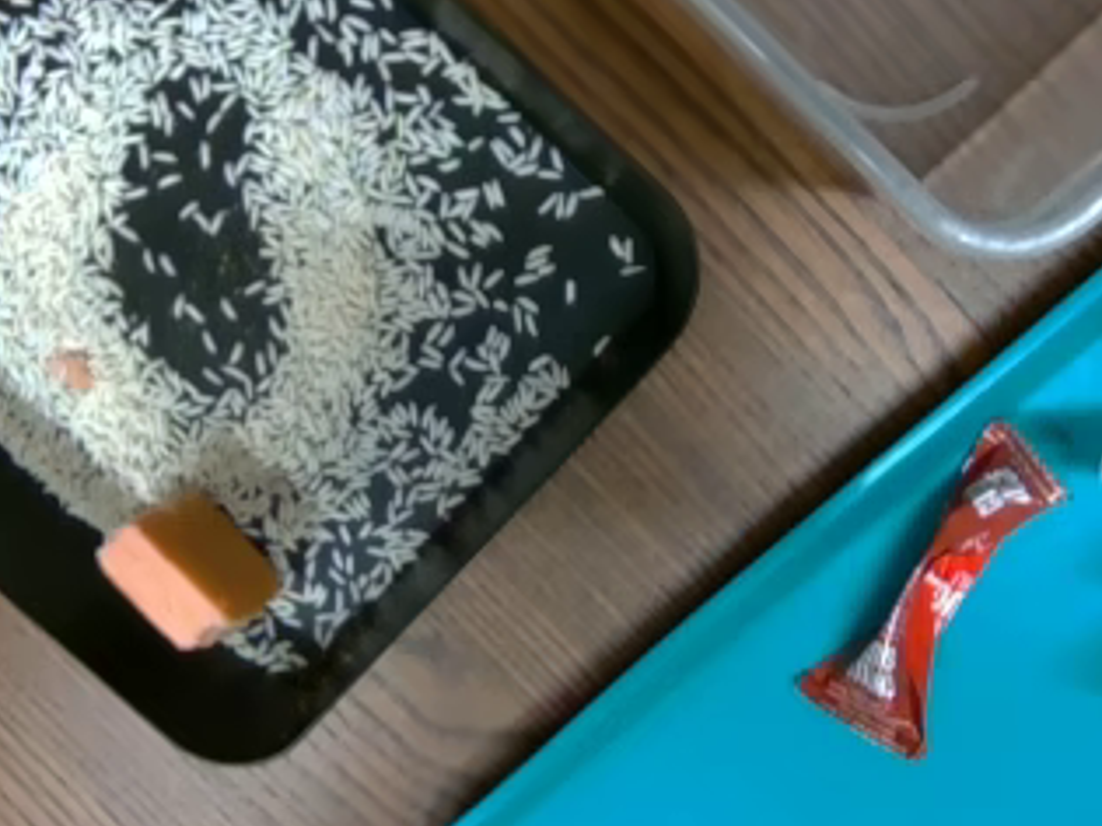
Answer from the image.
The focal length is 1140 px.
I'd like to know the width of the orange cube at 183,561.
3.7 cm wide.
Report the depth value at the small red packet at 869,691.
29.1 cm.
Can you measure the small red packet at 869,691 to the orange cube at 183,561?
Looks like 17.8 cm.
